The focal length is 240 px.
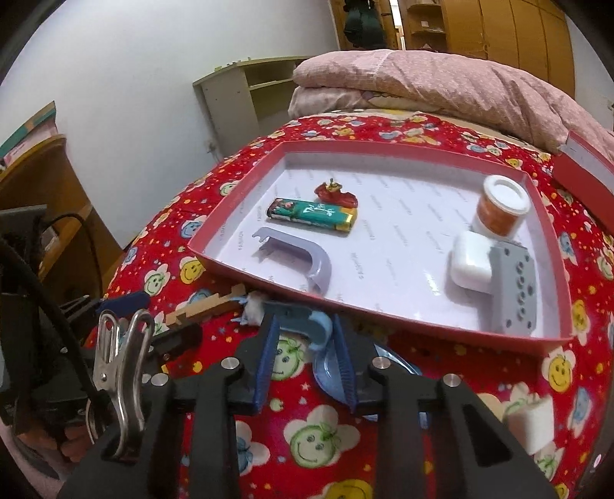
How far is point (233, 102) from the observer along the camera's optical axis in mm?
1087

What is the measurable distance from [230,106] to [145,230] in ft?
3.925

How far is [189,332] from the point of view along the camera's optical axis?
141mm

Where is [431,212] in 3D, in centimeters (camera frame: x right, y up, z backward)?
(10.7, 4.0, -18.2)

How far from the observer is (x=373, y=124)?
0.370m

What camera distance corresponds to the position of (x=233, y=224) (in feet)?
0.708

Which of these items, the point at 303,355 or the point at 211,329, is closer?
the point at 303,355

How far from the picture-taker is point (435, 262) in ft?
0.497

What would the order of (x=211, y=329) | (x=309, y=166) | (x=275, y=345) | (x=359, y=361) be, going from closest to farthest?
(x=359, y=361) < (x=275, y=345) < (x=211, y=329) < (x=309, y=166)

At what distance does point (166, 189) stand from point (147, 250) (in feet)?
3.876

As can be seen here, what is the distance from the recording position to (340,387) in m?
0.113

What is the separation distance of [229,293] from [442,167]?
0.229m

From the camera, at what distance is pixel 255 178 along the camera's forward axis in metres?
0.232

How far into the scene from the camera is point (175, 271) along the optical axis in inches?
8.17

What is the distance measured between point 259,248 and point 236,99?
1285 millimetres

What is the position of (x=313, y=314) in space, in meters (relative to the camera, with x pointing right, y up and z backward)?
(0.003, -0.030, -0.126)

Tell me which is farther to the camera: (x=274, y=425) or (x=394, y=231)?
(x=394, y=231)

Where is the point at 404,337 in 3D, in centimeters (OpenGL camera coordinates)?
(5.8, -4.8, -12.7)

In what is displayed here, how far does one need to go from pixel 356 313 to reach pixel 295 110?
79.8 cm

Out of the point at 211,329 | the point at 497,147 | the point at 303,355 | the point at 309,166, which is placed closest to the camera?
the point at 303,355

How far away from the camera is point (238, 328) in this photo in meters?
0.156

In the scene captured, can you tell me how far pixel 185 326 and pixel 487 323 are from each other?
0.652 feet

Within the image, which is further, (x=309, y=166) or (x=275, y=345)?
(x=309, y=166)
